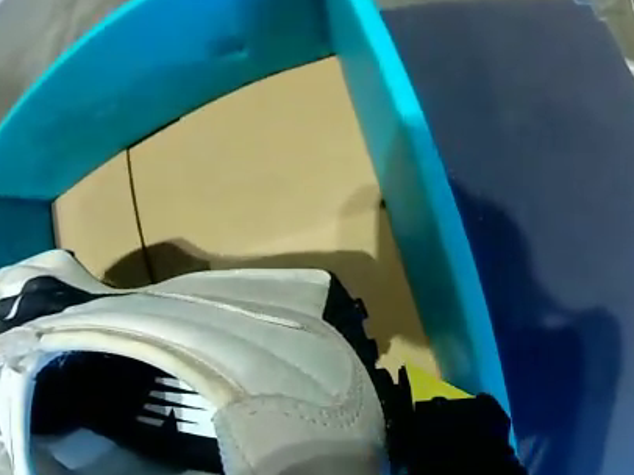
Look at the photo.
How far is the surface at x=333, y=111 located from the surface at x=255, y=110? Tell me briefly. Estimated: 65 mm.
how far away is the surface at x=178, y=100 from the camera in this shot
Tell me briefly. Looks like 241 mm.
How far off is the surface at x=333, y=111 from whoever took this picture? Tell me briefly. Depth: 244 mm.
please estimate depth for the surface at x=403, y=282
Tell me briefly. 233 mm from the camera.
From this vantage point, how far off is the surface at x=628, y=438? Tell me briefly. The surface at x=628, y=438 sits about 185 mm away.
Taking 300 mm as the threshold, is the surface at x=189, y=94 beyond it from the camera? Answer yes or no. no
